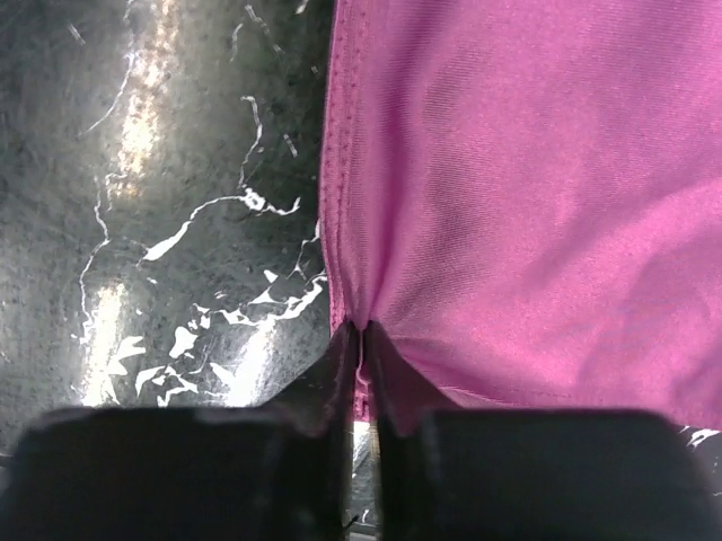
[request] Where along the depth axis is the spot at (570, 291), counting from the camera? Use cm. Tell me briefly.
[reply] Its depth is about 14.2 cm.
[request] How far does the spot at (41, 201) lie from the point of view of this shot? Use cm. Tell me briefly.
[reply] The spot at (41, 201) sits about 12.2 cm away.
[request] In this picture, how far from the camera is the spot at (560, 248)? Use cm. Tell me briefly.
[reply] Its depth is about 13.5 cm.
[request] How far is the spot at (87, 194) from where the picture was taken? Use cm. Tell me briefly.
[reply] The depth is 12.1 cm.
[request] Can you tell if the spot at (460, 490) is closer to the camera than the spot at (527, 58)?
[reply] yep
